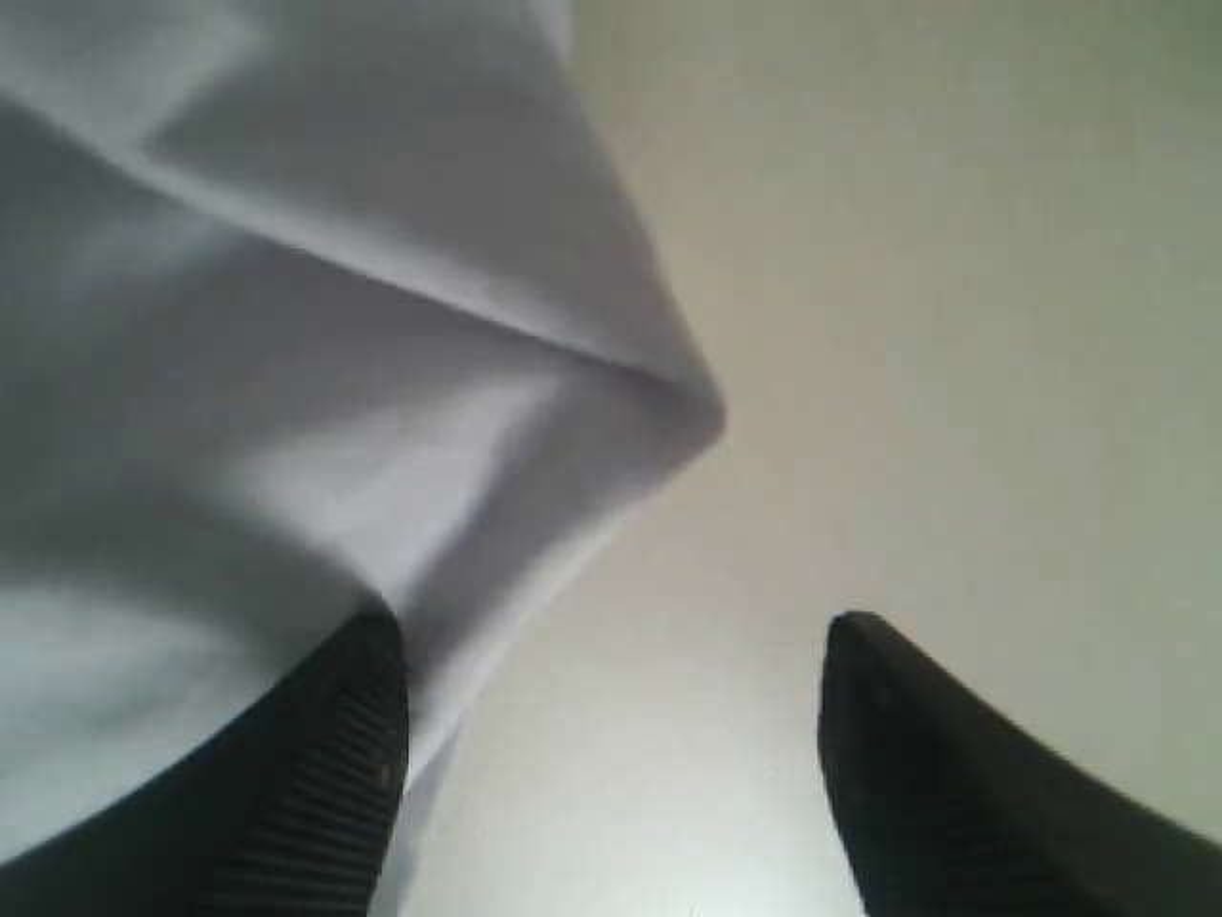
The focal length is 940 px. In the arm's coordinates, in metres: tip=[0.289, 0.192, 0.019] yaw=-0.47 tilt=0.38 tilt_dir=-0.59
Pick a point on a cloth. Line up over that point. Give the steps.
Cloth: at (346, 339)
Going straight down, the gripper lands at: (548, 573)
Error right in the picture ≈ -0.027 m
Error up in the picture ≈ 0.040 m
Picture right, in the arm's axes = (cos(yaw), sin(yaw)) = (cos(-0.47), sin(-0.47)) = (0.892, -0.453)
Picture up, in the arm's axes = (-sin(yaw), cos(yaw)) = (0.453, 0.892)
Move = error right × picture right + error up × picture up = -0.027 × (0.892, -0.453) + 0.040 × (0.453, 0.892) = (-0.006, 0.048) m
New position = tip + move = (0.289, 0.192) + (-0.006, 0.048) = (0.283, 0.240) m
Length of the move = √((-0.006)² + 0.048²) = 0.048 m
Already lined up (within 0.02 m)? 0.048 ≥ 0.02, so no
